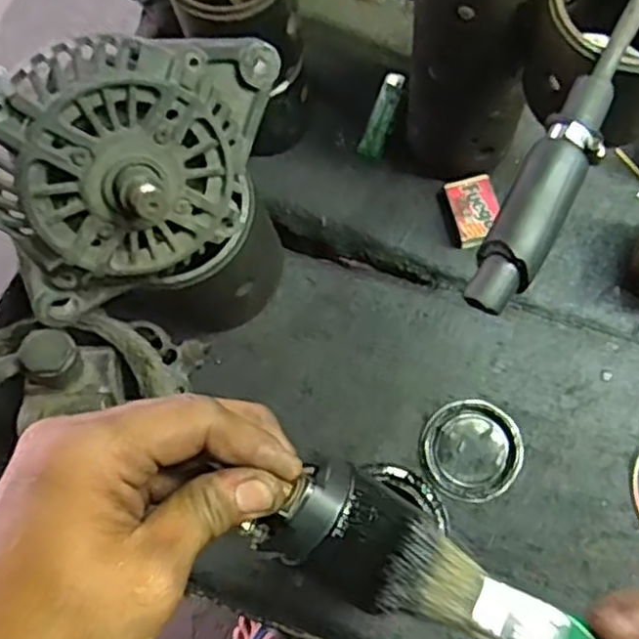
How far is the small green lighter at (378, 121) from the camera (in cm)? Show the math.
Edge pixels: (400, 73), (366, 158)
Actual size ≈ 7.8 cm
Size in the image = sqrt((400 - 366)^2 + (158 - 73)^2) = 92 px
Focal length ≈ 710 px
Distance from the camera = focal length * actual size / size in the image = 710 * 7.8 / 92 = 60.2 cm
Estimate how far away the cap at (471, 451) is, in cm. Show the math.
Edge pixels: (418, 451), (525, 451)
Actual size ≈ 8.1 cm
Size in the image = 525 - 418 = 107 px
Distance from the camera = focal length * actual size / size in the image = 710 * 8.1 / 107 = 53.7 cm
